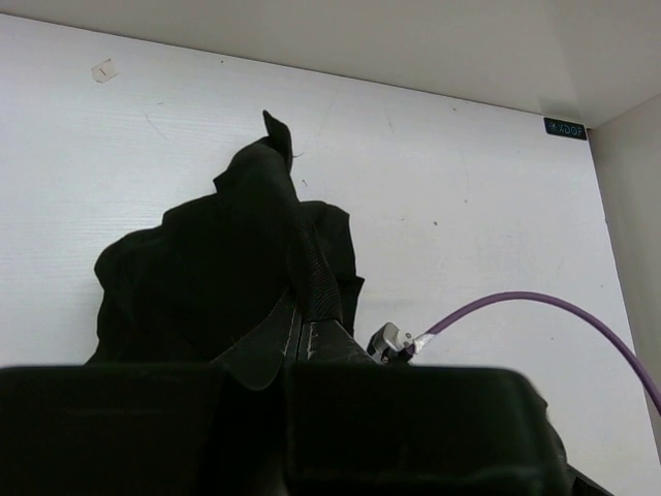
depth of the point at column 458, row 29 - 522 mm.
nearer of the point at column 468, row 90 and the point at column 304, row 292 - The point at column 304, row 292.
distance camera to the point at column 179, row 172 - 470 mm.
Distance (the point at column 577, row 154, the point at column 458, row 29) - 393 mm.
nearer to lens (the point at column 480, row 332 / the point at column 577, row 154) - The point at column 480, row 332.
